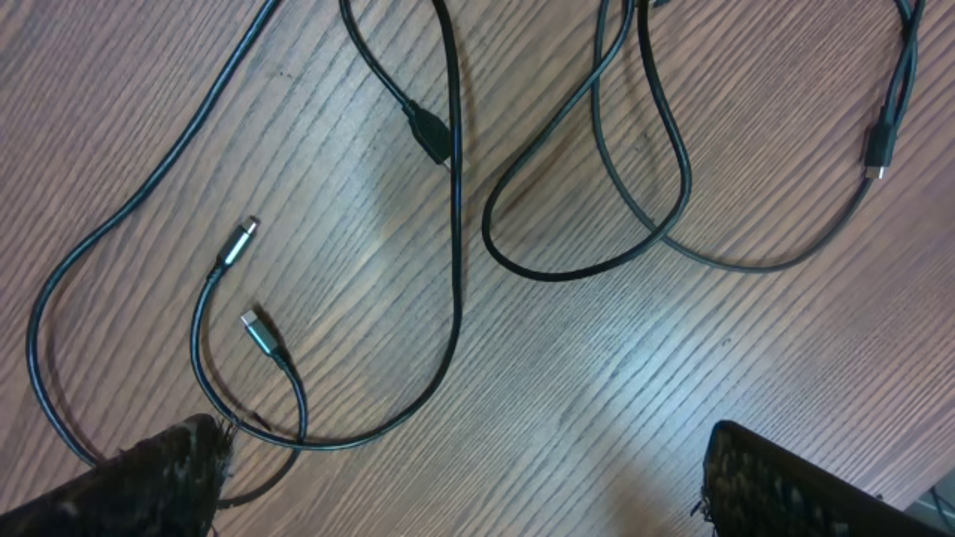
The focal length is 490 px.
Along the gripper's pointing direction, the small connector at (240, 237) lies ahead of the fingertips by 18.2 cm.
The lateral move that lines the hand up with the small connector at (240, 237) is 13.3 cm to the left.
